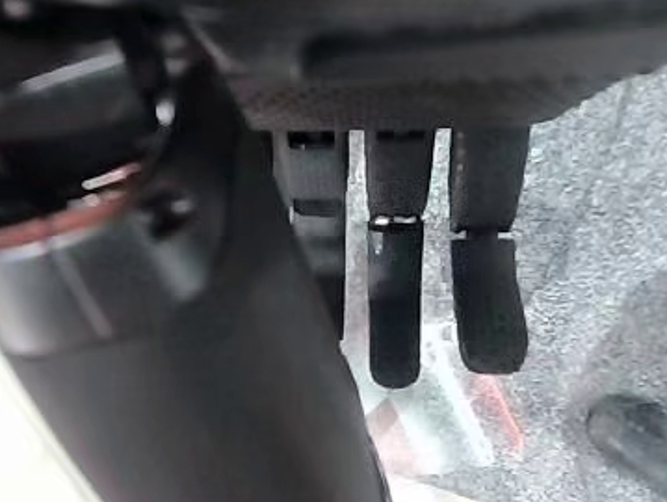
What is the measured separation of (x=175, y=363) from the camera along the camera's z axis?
6.4 cm

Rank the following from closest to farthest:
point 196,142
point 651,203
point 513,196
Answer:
point 196,142
point 513,196
point 651,203

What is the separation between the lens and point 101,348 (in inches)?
2.38

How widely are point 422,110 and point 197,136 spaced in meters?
0.03

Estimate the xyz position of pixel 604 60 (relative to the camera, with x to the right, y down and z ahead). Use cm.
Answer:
(3.0, -2.1, 6.3)

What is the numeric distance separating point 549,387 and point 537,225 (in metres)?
0.19

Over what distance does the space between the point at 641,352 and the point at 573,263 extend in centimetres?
11.4

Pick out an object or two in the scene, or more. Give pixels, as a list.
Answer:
- glass bench (647, 192)

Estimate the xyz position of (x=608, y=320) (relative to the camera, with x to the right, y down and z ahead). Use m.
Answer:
(0.290, 0.073, 0.583)

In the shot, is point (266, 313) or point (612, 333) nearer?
point (266, 313)

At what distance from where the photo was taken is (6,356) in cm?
6.3

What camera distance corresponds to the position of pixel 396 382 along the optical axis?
14.7 centimetres

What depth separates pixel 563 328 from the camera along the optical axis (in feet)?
2.00

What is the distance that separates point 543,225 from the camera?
606 millimetres

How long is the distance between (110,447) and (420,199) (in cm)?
9.3

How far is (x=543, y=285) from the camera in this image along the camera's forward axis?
0.61m

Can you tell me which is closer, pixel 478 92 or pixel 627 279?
pixel 478 92

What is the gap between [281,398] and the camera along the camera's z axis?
0.07 meters
